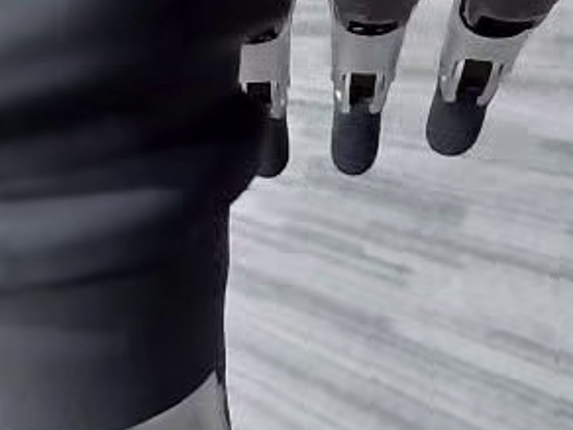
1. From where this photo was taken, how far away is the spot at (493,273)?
607 mm or so.
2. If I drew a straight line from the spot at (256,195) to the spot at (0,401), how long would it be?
Best guess: 775 mm.
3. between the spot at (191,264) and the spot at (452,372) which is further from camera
The spot at (452,372) is deeper.
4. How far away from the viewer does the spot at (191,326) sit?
Looks like 64 mm.
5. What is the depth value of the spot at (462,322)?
It's about 607 mm away.
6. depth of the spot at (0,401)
Maybe 60 mm.
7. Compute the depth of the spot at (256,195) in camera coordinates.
The camera is 834 mm from the spot at (256,195).
